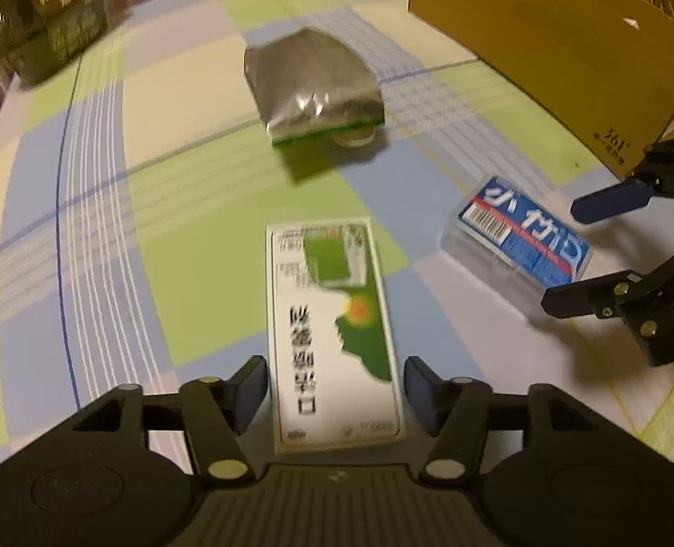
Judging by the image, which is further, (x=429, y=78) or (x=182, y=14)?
(x=182, y=14)

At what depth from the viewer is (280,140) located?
0.209 meters

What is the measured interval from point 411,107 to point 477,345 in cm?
19.6

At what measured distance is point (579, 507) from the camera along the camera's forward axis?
44 mm

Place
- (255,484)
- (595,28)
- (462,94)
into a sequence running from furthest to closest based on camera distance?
(462,94) → (595,28) → (255,484)

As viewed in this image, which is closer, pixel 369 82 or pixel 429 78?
pixel 369 82

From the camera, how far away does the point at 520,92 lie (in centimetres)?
29.8

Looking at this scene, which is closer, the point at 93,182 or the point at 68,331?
the point at 68,331

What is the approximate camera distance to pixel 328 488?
58mm

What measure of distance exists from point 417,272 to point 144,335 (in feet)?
0.524

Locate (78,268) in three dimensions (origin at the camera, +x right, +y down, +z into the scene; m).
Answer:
(-0.175, -0.005, 0.210)

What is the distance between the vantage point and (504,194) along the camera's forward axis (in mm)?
193

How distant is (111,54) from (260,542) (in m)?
0.519

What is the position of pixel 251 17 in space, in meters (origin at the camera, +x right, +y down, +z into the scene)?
(-0.104, -0.312, 0.368)

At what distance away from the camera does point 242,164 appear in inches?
9.74

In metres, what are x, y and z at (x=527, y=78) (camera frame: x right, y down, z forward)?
(0.180, -0.186, 0.286)

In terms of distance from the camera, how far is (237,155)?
0.251 m

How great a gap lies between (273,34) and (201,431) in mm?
402

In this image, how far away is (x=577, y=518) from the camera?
0.138 ft

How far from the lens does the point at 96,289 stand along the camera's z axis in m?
0.203

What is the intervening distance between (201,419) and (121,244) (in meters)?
0.186

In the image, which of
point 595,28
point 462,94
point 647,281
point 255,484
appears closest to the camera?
point 255,484

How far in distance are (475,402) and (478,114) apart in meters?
0.266
